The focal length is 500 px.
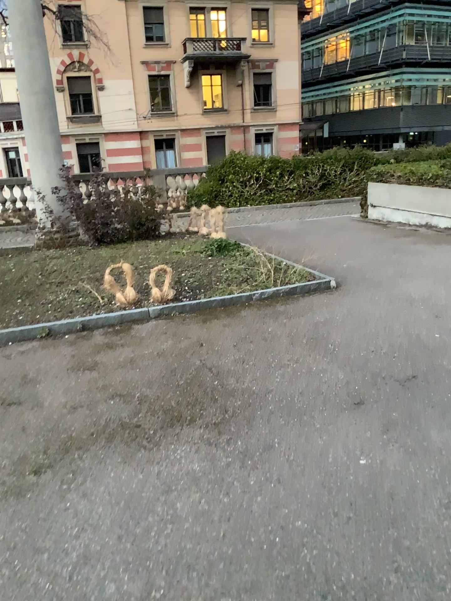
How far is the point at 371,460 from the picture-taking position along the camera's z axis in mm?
2271

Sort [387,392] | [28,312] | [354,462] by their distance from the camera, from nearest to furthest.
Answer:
[354,462] → [387,392] → [28,312]

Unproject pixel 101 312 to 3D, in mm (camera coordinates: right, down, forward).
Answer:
(-1074, 160, 4332)

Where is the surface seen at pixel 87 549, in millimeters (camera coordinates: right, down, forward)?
(-523, 972, 1896)

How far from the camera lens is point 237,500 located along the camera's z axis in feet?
6.85

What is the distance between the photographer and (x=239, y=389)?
2.99m

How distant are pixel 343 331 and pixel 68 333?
218 centimetres

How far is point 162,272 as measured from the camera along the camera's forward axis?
4574 mm

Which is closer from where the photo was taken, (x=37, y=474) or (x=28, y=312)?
(x=37, y=474)

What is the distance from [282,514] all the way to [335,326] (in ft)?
6.65

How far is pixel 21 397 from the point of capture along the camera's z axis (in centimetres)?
309

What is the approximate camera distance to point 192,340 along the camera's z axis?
376 centimetres

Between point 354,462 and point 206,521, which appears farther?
point 354,462

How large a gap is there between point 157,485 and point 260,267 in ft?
9.24

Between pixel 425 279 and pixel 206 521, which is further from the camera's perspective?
pixel 425 279

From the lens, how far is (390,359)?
3.21 m

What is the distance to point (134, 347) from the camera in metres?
3.70

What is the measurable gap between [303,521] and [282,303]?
102 inches

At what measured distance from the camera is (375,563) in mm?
1744

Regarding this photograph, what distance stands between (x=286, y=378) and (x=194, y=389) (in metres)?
0.57

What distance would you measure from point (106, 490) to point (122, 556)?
1.28ft

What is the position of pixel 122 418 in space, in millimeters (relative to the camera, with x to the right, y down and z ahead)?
(-569, 689, 2768)

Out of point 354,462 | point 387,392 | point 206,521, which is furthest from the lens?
point 387,392
